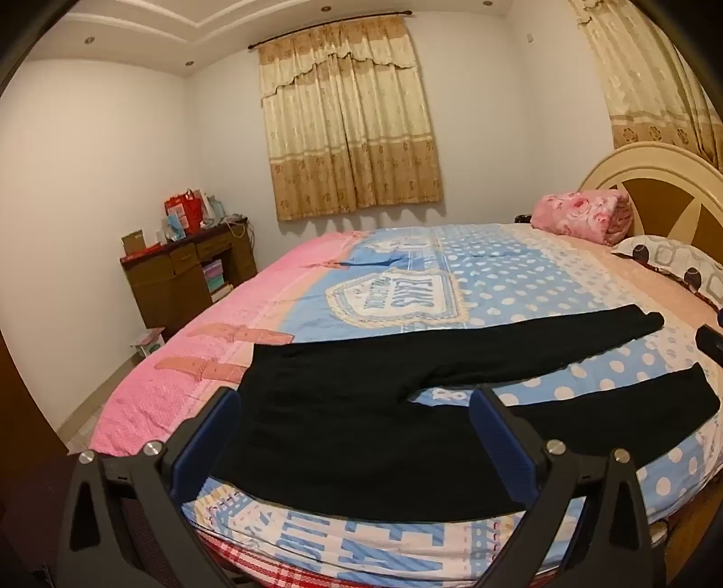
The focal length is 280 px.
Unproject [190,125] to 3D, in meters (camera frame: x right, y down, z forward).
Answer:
(-1.792, -2.019, 2.143)

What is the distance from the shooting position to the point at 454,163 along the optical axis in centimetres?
203.9

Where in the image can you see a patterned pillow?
(678, 267)

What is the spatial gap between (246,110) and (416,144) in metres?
1.680

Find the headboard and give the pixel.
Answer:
(668,180)

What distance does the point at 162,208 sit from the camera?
1985 mm

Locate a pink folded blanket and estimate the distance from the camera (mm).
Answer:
[583, 215], 933 mm

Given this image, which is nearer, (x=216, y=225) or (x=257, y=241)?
(x=216, y=225)

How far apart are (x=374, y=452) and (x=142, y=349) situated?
6.680 ft

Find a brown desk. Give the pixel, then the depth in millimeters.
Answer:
(185, 276), 1691 millimeters

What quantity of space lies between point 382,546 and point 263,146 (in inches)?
111.40

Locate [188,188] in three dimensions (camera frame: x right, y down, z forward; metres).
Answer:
(-1.683, -1.230, 2.266)

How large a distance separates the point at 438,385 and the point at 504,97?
2683mm

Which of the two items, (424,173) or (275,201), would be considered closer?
(424,173)

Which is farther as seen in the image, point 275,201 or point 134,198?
point 275,201

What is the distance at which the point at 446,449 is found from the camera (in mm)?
270

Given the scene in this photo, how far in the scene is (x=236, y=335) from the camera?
0.547 metres

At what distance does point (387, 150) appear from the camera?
205.2cm

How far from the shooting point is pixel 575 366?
32.2 centimetres

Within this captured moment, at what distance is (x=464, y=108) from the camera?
70.69 inches

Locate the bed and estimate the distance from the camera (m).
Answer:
(497,271), 0.725 m

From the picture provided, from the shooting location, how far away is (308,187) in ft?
7.469
